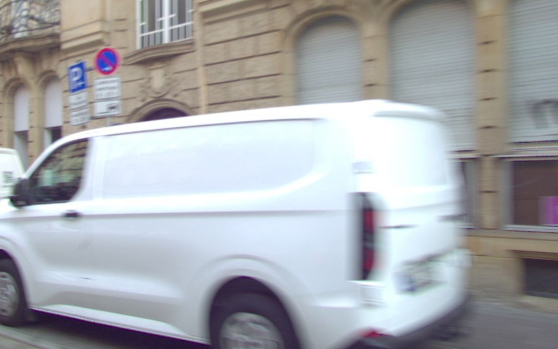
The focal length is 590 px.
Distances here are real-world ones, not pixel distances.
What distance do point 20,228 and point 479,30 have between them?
559 centimetres

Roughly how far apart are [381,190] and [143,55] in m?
7.37

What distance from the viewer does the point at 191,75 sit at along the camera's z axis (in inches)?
380

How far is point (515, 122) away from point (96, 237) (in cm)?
486

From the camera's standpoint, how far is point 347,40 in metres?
8.24

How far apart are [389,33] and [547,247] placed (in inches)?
123

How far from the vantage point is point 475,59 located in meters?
7.29

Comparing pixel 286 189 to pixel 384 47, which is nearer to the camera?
pixel 286 189

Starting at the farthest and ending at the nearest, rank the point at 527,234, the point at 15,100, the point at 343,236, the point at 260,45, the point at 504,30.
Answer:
the point at 15,100 > the point at 260,45 > the point at 504,30 > the point at 527,234 > the point at 343,236

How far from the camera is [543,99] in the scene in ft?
22.6

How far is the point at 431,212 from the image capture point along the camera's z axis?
13.2 ft

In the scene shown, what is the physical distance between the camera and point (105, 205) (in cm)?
470

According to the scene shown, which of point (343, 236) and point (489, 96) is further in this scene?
point (489, 96)

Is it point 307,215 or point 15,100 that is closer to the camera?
point 307,215

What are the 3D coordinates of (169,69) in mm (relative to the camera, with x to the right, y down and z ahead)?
(-1886, -1757, 9916)

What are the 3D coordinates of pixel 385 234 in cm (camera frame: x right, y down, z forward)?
(61, 35, 362)

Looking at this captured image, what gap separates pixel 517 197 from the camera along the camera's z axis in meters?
6.87

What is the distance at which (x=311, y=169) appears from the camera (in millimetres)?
3784

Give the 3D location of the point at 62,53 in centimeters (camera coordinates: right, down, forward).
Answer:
(-439, -240, 1143)

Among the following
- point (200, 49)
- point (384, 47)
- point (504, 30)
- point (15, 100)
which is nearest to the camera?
point (504, 30)

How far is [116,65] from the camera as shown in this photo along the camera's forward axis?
8095 mm

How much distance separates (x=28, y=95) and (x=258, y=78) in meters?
6.64

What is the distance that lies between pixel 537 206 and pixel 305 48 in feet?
12.0
